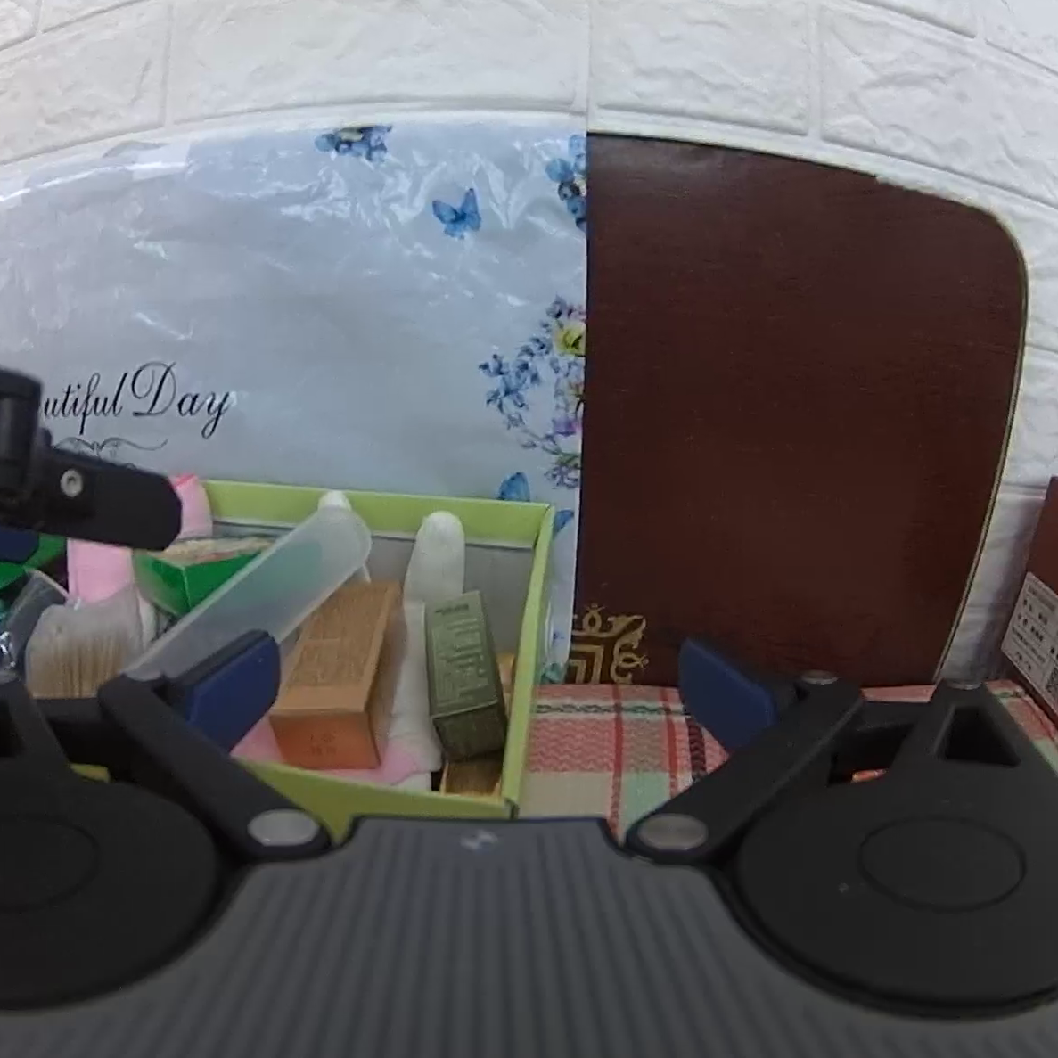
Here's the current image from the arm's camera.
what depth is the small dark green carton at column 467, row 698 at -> Close to 20.4 cm.
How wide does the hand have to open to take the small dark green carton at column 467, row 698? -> My estimate is 2.3 cm.
